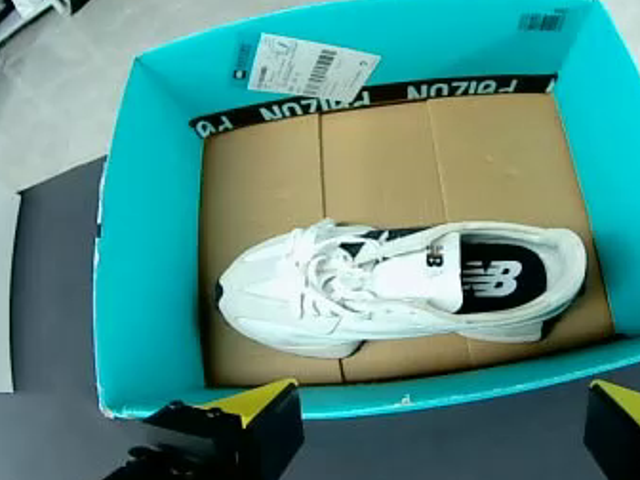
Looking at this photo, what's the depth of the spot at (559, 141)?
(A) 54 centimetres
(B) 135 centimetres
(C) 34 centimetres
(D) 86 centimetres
(C) 34 centimetres
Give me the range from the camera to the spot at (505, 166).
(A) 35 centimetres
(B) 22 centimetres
(A) 35 centimetres
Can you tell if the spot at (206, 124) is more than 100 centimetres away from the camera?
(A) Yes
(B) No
(B) No
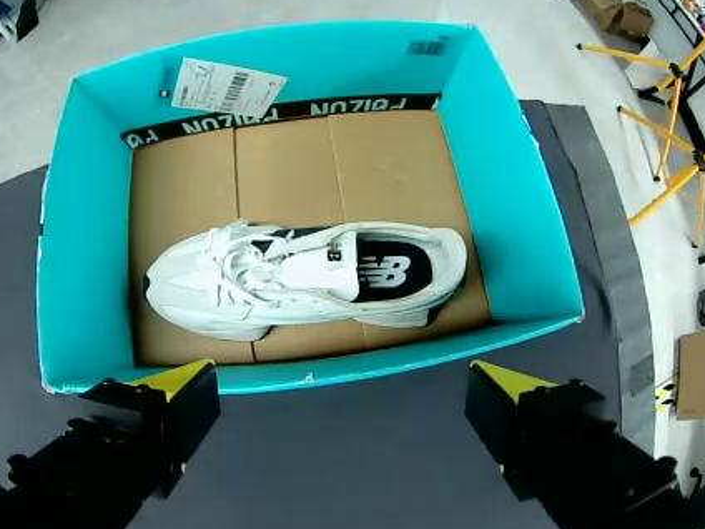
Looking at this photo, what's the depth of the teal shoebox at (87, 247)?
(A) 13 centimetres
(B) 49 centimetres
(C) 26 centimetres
(C) 26 centimetres
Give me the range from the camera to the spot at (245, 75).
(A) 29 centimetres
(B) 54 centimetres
(A) 29 centimetres
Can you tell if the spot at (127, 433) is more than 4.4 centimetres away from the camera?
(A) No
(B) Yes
(B) Yes
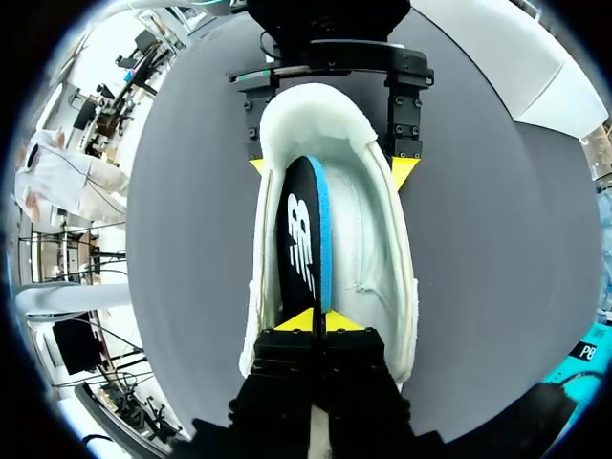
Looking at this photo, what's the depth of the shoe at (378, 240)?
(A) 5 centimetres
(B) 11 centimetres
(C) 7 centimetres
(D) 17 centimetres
(B) 11 centimetres
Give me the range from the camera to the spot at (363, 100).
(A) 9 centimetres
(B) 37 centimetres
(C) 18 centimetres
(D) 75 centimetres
(C) 18 centimetres
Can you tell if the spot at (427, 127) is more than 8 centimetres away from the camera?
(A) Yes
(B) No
(A) Yes
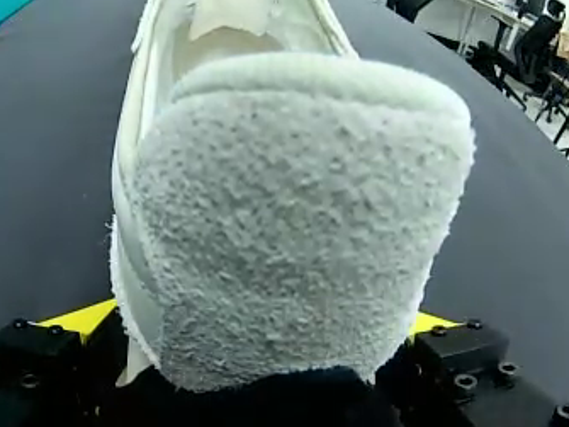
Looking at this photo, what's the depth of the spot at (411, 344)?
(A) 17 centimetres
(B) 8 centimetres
(B) 8 centimetres
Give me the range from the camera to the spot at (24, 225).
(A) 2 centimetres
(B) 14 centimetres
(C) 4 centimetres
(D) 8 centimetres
(B) 14 centimetres
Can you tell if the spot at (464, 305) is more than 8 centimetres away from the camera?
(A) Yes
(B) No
(A) Yes
